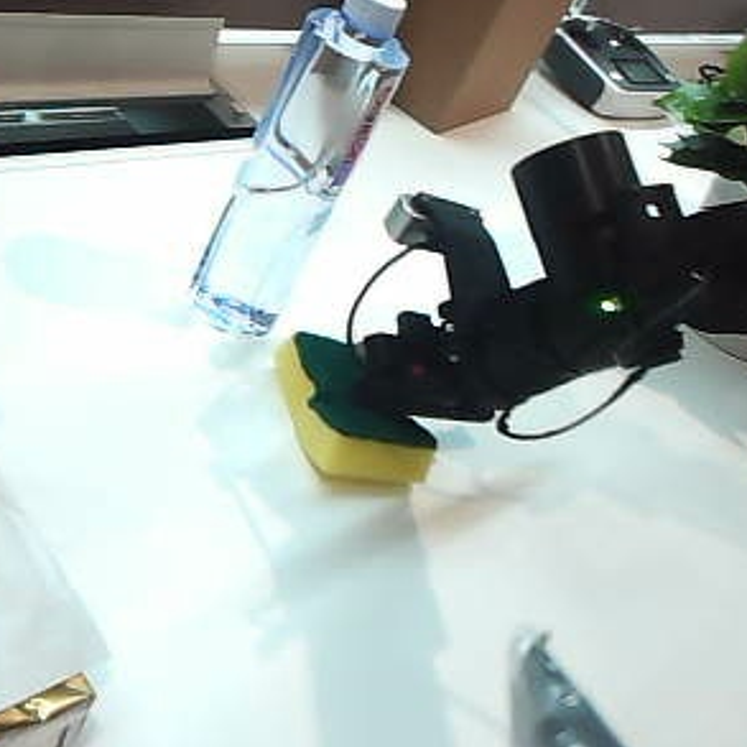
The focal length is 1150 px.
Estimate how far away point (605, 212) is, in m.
0.567
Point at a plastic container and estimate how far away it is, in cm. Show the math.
Pixel: (345, 70)
Edge pixels: (255, 133), (344, 177)
Apparent span = sqrt((344 - 255)^2 + (177 - 133)^2) = 99 px
Physical span: about 5.8 cm
Distance = focal length * physical span / apparent span = 1150 * 5.8 / 99 = 67.4 cm
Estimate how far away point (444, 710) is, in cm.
55.1
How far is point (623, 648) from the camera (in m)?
0.630
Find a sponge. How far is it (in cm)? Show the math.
Pixel: (350, 439)
Edge pixels: (279, 350), (405, 484)
Apparent span = sqrt((405 - 279)^2 + (484 - 350)^2) = 184 px
Physical span: about 10.5 cm
Distance = focal length * physical span / apparent span = 1150 * 10.5 / 184 = 65.6 cm
